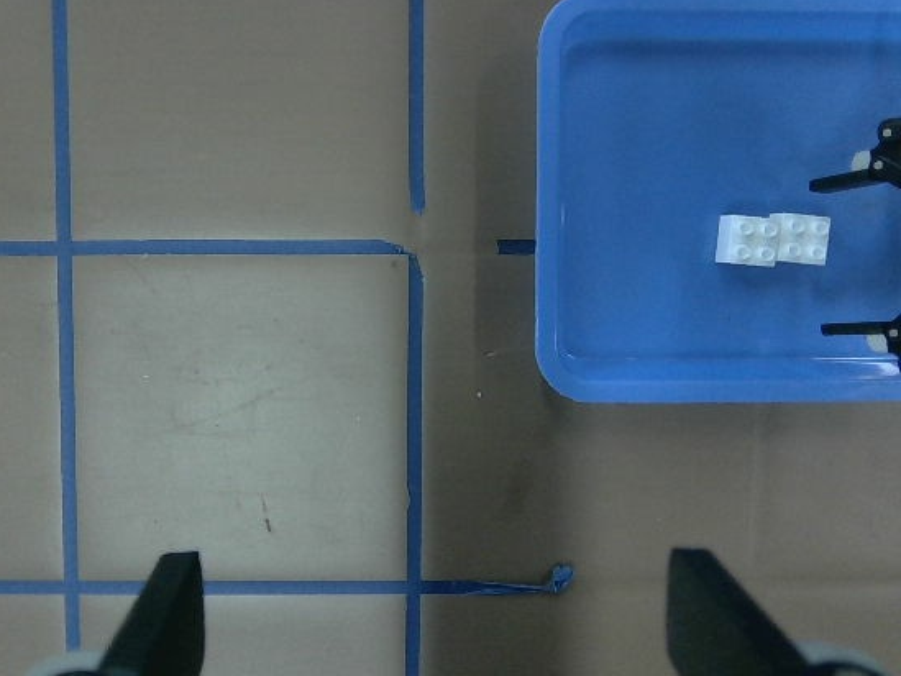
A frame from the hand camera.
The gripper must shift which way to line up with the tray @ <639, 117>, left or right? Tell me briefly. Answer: Hmm, right.
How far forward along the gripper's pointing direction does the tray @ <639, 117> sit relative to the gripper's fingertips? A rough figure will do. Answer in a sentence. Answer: That'd be 372 mm.
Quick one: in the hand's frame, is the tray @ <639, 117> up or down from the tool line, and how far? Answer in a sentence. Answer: It's 130 mm up.
